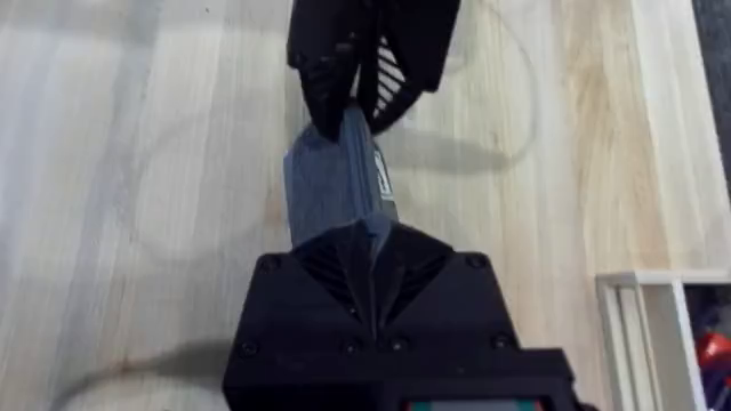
Which is closer to where the photo was taken from, the surface at (x=72, y=209) or the surface at (x=493, y=228)?
=> The surface at (x=72, y=209).
Which is closer to where the photo was taken from, the surface at (x=62, y=383) or the surface at (x=313, y=321)?
=> The surface at (x=313, y=321).
Which is closer to where the photo was taken from, the surface at (x=676, y=289) or the surface at (x=669, y=136)?
=> The surface at (x=676, y=289).
Q: distance between the surface at (x=669, y=136) and the surface at (x=62, y=383)? (in cm) No need to be exact. Don't use digits.
=> Fifty-four centimetres.
Estimate the distance from the camera to the surface at (x=524, y=176). (in cm) No need to be exact. Don't use digits.
=> Thirty-seven centimetres.
